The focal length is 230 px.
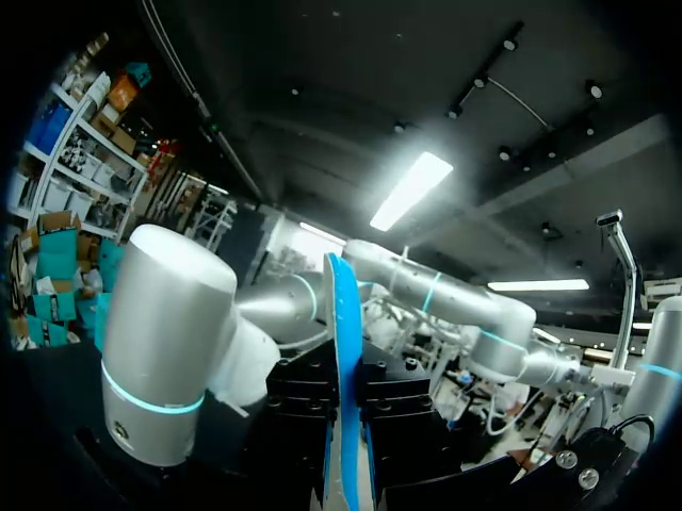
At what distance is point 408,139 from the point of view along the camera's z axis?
2.237 metres

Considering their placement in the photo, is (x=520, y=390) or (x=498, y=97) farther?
(x=520, y=390)

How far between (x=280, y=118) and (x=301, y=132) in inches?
15.02

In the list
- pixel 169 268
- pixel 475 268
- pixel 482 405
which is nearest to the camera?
pixel 169 268

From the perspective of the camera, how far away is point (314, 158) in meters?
3.264

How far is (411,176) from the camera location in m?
1.905

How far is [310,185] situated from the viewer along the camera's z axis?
4.174 meters

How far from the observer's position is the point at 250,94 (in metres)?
2.250

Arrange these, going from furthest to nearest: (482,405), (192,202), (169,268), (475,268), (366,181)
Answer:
(475,268), (192,202), (366,181), (482,405), (169,268)

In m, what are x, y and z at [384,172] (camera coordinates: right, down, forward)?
(0.519, -1.252, 2.966)

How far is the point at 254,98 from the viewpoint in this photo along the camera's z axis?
2.323 metres

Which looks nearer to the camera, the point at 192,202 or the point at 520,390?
the point at 520,390

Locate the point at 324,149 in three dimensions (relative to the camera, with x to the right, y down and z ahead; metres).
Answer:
(-0.328, -1.632, 2.972)

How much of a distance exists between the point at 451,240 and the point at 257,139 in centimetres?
386.2

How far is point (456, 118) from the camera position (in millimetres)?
1647

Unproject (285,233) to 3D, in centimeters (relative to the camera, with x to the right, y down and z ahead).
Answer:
(-142.7, -65.6, 503.4)

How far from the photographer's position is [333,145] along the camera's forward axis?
111.09 inches

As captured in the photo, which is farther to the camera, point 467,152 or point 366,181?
point 366,181

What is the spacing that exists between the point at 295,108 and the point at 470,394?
3.850 m

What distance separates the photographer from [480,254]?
3.720 metres

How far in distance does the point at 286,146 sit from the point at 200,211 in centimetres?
211.6

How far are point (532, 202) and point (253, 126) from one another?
4.156 m

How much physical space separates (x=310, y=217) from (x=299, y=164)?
1723mm
